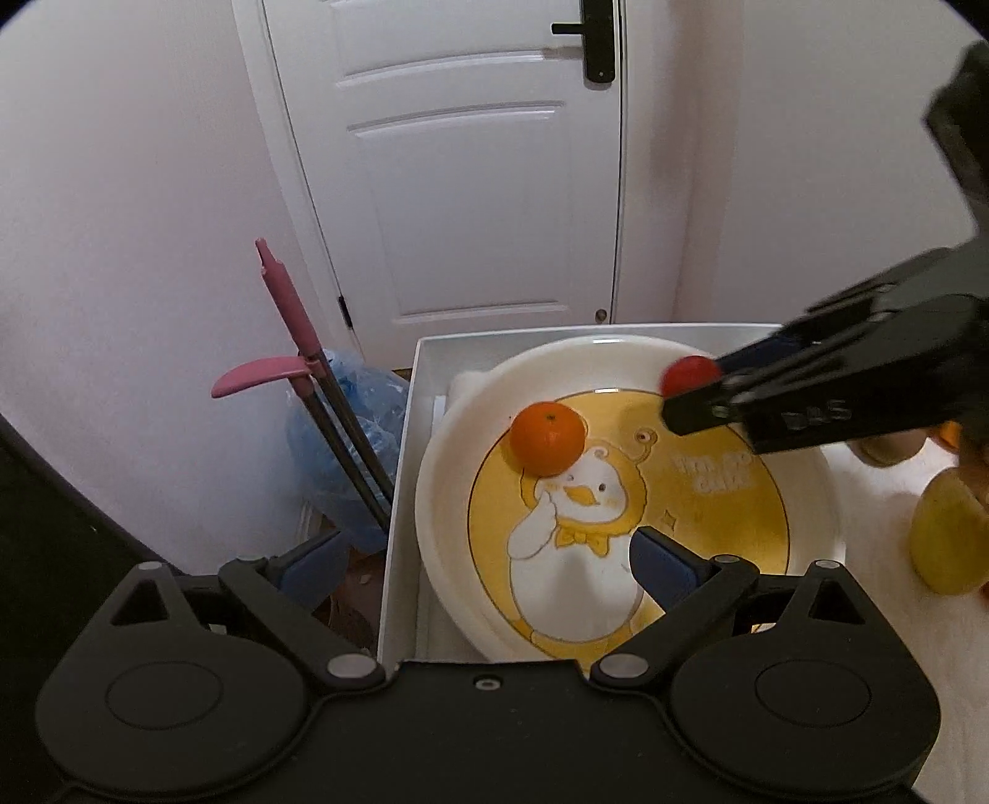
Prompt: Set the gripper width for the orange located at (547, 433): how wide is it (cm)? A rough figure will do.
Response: Looks like 4 centimetres.

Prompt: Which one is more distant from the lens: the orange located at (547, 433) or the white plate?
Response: That would be the white plate.

